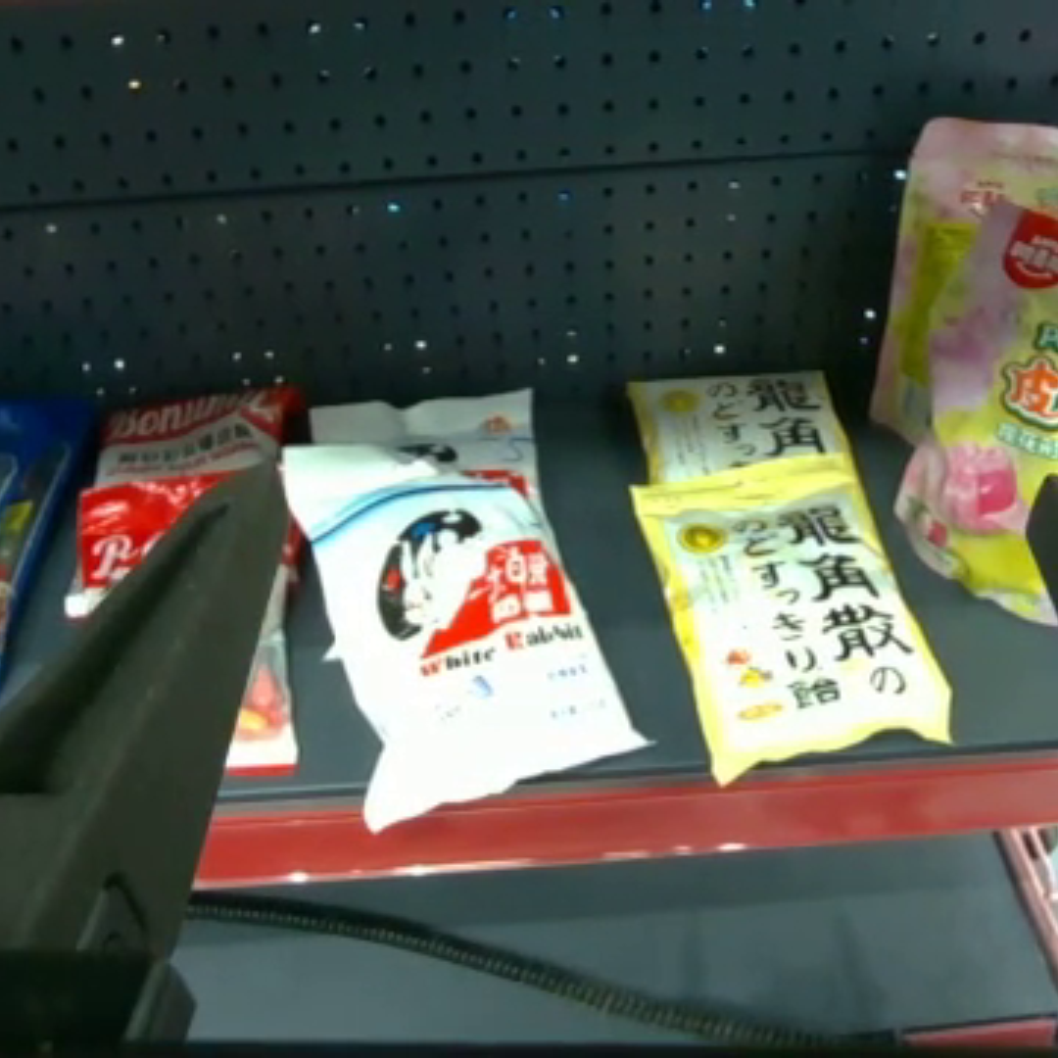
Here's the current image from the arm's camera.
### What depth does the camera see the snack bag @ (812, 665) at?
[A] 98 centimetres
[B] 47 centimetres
B

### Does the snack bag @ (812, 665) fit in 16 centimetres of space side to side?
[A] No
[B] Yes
B

